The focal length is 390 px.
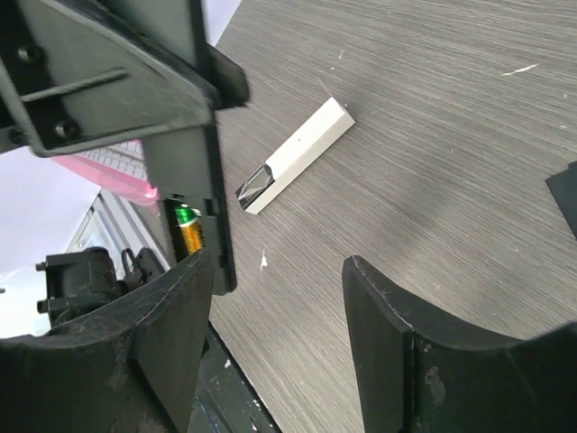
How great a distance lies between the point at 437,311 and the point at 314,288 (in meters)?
0.292

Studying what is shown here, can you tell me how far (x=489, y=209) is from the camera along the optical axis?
11.83 inches

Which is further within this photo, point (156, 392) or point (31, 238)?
point (31, 238)

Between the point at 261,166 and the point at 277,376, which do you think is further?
the point at 261,166

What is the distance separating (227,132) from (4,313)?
320 mm

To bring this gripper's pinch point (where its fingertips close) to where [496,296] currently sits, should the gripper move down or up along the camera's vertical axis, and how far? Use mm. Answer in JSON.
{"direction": "down", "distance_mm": 40}

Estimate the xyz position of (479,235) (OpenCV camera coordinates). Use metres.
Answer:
(0.147, 0.015, 0.300)

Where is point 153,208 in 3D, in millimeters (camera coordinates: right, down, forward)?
(-198, -11, 569)

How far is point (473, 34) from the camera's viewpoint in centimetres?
34.4

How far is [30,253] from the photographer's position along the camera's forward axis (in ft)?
2.241

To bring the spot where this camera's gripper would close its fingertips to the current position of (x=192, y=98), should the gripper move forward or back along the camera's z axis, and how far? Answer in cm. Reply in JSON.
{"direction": "back", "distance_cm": 1.8}

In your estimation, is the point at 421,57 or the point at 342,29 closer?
the point at 421,57

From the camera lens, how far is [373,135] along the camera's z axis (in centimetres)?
38.1

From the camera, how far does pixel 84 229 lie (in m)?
0.706

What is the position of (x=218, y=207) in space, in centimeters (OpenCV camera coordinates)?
(-3.0, -0.4, 16.5)

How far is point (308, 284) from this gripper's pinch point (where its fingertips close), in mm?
240

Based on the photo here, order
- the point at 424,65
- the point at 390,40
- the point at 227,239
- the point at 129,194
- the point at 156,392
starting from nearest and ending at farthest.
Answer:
the point at 156,392 < the point at 227,239 < the point at 424,65 < the point at 390,40 < the point at 129,194

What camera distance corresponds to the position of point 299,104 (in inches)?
17.84

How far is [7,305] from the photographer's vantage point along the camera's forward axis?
14.01 inches

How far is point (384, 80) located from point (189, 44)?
0.298m

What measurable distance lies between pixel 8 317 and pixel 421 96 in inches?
17.03

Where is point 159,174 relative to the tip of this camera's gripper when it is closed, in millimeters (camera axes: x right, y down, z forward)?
(-51, -35, 18)

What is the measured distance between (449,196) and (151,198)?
343 millimetres

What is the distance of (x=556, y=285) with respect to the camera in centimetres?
26.2

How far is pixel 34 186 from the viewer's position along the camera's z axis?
62.9 centimetres

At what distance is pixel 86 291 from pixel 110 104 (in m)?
0.300

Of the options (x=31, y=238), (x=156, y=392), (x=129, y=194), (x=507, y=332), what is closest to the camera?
(x=156, y=392)
